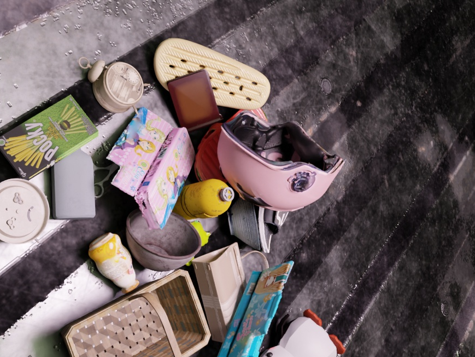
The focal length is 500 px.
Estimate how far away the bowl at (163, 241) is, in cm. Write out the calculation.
Opposite edges: (126, 240), (200, 240)
Real size ≈ 13.8 cm
Size in the image = 200 - 126 = 74 px
Distance = focal length · real size / size in the image = 500 · 13.8 / 74 = 93.2 cm
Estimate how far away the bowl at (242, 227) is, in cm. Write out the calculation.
Opposite edges: (238, 198), (260, 250)
Real size ≈ 12.1 cm
Size in the image = √((260 - 238)² + (250 - 198)²) = 56 px
Distance = focal length · real size / size in the image = 500 · 12.1 / 56 = 108.0 cm
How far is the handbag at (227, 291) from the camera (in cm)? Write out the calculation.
Opposite edges: (263, 253), (211, 338)
Real size ≈ 21.1 cm
Size in the image = √((263 - 211)² + (338 - 253)²) = 100 px
Distance = focal length · real size / size in the image = 500 · 21.1 / 100 = 105.5 cm
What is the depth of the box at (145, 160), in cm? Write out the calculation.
Opposite edges: (187, 129), (143, 216)
Real size ≈ 18.1 cm
Size in the image = √((187 - 143)² + (216 - 129)²) = 97 px
Distance = focal length · real size / size in the image = 500 · 18.1 / 97 = 93.3 cm
